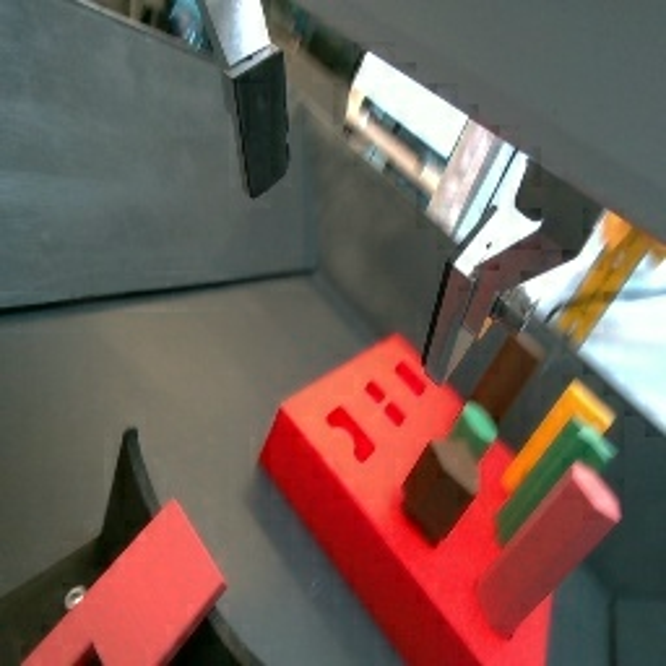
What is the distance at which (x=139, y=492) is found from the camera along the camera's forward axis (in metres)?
0.21

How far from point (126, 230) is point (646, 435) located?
57.3 cm

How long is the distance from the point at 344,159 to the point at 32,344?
1.477ft

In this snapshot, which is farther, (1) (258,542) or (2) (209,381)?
(2) (209,381)

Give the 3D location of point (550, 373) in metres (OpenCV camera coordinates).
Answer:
(0.276, 0.037, 0.496)

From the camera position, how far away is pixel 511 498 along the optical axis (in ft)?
1.15

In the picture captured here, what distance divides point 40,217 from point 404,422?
34.4 cm

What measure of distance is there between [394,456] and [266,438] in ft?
0.36

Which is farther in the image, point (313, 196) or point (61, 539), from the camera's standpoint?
point (313, 196)

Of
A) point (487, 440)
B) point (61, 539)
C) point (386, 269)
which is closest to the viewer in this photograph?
point (61, 539)

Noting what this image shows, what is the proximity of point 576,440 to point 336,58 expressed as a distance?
2348mm

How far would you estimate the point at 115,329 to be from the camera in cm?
35.8

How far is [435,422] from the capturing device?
42.0 cm

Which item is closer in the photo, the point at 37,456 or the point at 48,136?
the point at 37,456

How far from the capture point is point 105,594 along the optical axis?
6.95 inches

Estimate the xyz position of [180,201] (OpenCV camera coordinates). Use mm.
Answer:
(-158, -108, 443)

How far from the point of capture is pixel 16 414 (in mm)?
267

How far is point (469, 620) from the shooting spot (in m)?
0.28

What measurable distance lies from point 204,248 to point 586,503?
0.40m

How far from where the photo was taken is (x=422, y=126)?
146.4 centimetres

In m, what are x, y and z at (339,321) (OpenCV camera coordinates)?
(0.020, -0.013, 0.576)

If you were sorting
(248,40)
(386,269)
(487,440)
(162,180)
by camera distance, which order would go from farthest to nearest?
(386,269) > (162,180) > (487,440) > (248,40)

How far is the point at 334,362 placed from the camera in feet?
1.64
